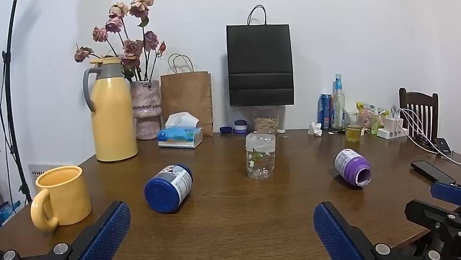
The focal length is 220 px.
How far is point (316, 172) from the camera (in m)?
0.473
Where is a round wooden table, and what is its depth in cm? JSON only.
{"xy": [240, 243], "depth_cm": 26.4}
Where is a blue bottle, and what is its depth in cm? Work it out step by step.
Location: (169, 188)
Endpoints: (153, 177), (184, 199)
Apparent span = sqrt((184 - 153)^2 + (199 - 177)^2) = 38 px
Actual span ≈ 6.0 cm
Depth = focal length * actual span / apparent span = 220 * 6.0 / 38 = 34.7 cm
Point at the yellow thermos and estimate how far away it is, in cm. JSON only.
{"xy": [113, 112], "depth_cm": 56.1}
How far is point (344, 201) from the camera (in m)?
0.338
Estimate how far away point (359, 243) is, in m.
0.065
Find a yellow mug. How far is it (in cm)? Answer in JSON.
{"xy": [63, 197], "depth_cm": 26.6}
